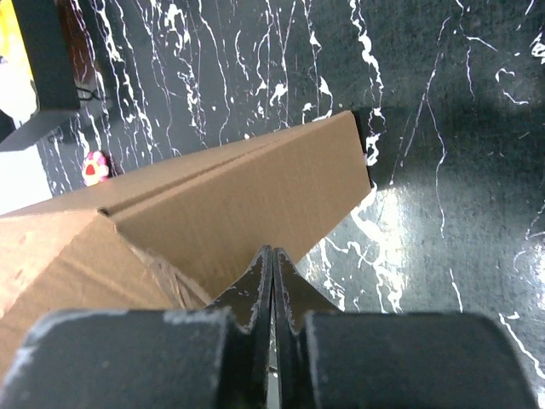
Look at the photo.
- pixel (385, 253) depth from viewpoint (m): 0.250
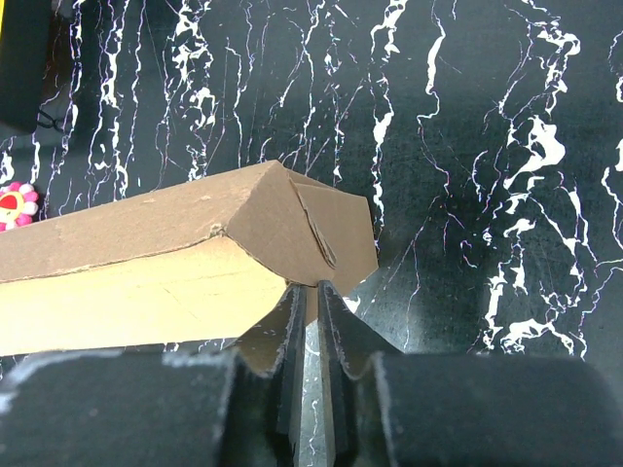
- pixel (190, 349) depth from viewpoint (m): 0.383
